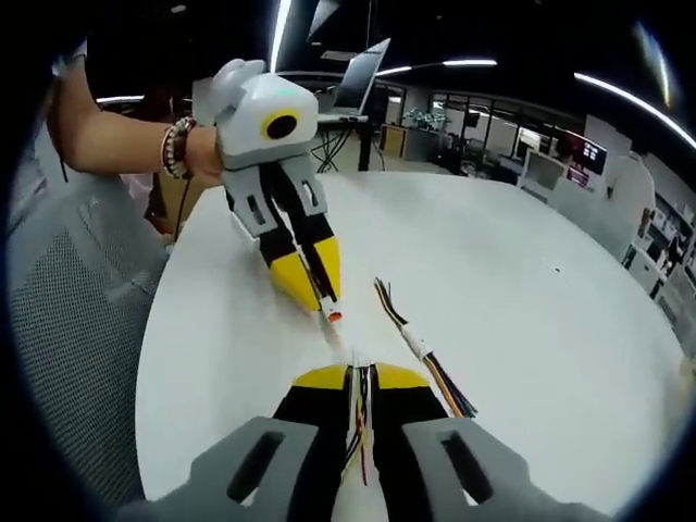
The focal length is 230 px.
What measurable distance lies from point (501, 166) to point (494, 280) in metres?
4.268

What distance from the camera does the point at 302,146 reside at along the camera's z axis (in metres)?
0.167

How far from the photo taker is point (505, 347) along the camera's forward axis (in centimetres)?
17.9

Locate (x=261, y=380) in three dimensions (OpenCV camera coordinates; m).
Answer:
(-0.070, 0.085, 0.143)

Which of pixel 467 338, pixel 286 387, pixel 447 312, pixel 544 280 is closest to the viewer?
pixel 286 387

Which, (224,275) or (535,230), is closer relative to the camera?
(224,275)

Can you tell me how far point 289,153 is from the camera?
169 mm

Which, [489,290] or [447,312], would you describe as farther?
[489,290]

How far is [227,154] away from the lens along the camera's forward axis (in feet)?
0.433

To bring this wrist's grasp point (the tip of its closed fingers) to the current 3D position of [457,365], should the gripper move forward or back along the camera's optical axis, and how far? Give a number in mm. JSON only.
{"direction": "forward", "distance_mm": 38}

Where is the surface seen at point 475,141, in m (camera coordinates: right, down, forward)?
(2.612, -2.673, 4.023)

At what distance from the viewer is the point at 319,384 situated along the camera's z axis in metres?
0.087

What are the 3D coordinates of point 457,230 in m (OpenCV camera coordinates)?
(0.173, -0.058, 0.365)

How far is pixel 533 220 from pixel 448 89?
5851 mm

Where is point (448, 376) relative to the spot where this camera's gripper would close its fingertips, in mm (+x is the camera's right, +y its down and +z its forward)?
(60, 32, 25)

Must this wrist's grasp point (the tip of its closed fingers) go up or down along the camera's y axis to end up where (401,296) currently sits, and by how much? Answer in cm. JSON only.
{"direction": "up", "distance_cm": 2.2}

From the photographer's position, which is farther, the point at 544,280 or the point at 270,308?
the point at 544,280

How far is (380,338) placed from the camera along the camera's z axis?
0.608 ft

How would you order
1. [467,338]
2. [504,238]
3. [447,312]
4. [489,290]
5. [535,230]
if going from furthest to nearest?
[535,230] → [504,238] → [489,290] → [447,312] → [467,338]

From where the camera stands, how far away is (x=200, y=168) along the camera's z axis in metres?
0.169

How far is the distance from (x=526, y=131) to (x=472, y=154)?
4.858ft

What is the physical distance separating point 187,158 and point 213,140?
0.041m

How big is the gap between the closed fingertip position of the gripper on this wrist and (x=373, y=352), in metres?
0.048

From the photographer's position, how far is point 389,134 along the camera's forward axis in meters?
4.332

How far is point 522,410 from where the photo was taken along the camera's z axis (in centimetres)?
12.4

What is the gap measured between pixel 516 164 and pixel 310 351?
4.323 meters

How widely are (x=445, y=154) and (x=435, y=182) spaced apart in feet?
15.177
